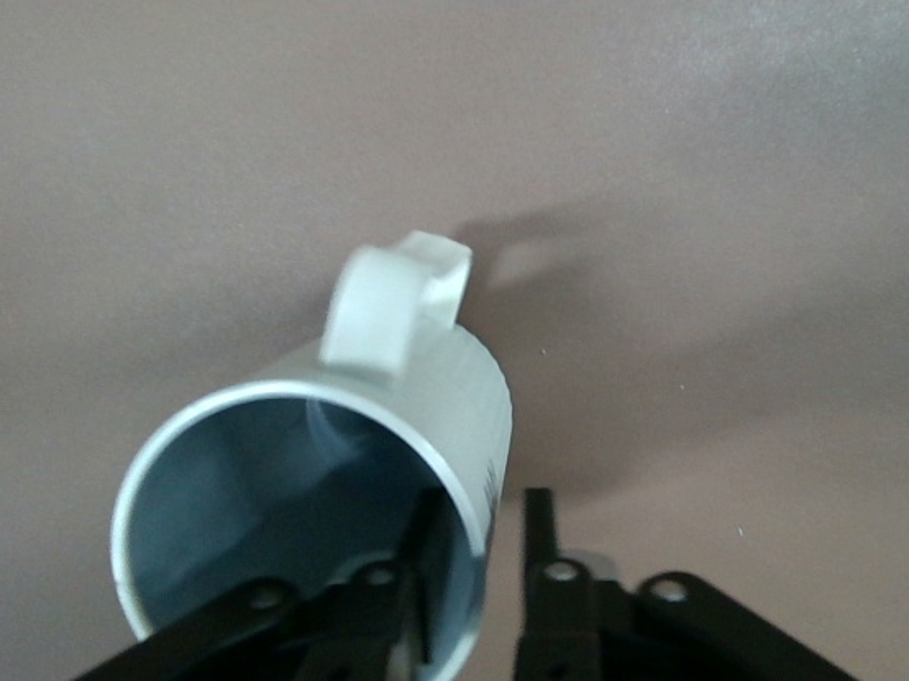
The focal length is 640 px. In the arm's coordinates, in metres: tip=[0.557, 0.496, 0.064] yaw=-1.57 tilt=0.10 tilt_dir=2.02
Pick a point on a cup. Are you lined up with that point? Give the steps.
Cup: at (411, 384)
Where the gripper would land: (487, 520)
Error right in the picture ≈ -0.015 m
Error up in the picture ≈ 0.039 m
Picture right, in the arm's axes = (cos(yaw), sin(yaw)) = (cos(-1.57), sin(-1.57)) = (0.001, -1.000)
Picture up, in the arm's axes = (-sin(yaw), cos(yaw)) = (1.000, 0.001)
Move = error right × picture right + error up × picture up = -0.015 × (0.001, -1.000) + 0.039 × (1.000, 0.001) = (0.039, 0.015) m
Target = tip + move = (0.557, 0.496) + (0.039, 0.015) = (0.596, 0.511) m
Length of the move = √(0.039² + 0.015²) = 0.042 m
Lined up (within 0.02 m)? 0.042 ≥ 0.02, so no
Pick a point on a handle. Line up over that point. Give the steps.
Handle: at (386, 304)
Where the gripper would land: (487, 520)
Error right in the picture ≈ -0.018 m
Error up in the picture ≈ 0.060 m
Picture right, in the arm's axes = (cos(yaw), sin(yaw)) = (cos(-1.57), sin(-1.57)) = (0.001, -1.000)
Picture up, in the arm's axes = (-sin(yaw), cos(yaw)) = (1.000, 0.001)
Move = error right × picture right + error up × picture up = -0.018 × (0.001, -1.000) + 0.060 × (1.000, 0.001) = (0.060, 0.018) m
Target = tip + move = (0.557, 0.496) + (0.060, 0.018) = (0.617, 0.514) m
Length of the move = √(0.060² + 0.018²) = 0.063 m
Lined up to begin with (within 0.02 m)? 0.063 ≥ 0.02, so no
